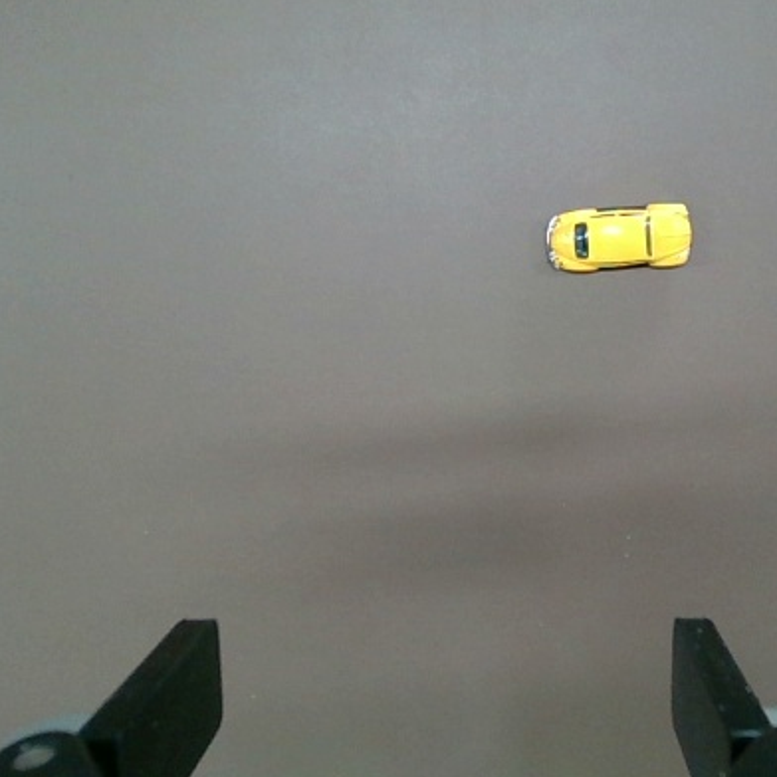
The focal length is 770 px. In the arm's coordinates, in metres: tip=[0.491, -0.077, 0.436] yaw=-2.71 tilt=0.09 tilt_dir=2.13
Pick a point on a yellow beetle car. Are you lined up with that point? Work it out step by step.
Yellow beetle car: at (591, 238)
Spot straight below the gripper: (477, 320)
Gap right in the image ≈ 0.086 m
Gap up in the image ≈ 0.062 m
Image right, in the arm's axes = (cos(yaw), sin(yaw)) = (cos(-2.71), sin(-2.71)) = (-0.908, -0.418)
Image up, in the arm's axes = (-sin(yaw), cos(yaw)) = (0.418, -0.908)
Move = gap right × image right + gap up × image up = 0.086 × (-0.908, -0.418) + 0.062 × (0.418, -0.908) = (-0.052, -0.092) m
Target = tip + move = (0.491, -0.077) + (-0.052, -0.092) = (0.439, -0.169) m
Length of the move = √((-0.052)² + (-0.092)²) = 0.106 m
Lined up (within 0.02 m)? 0.106 ≥ 0.02, so no
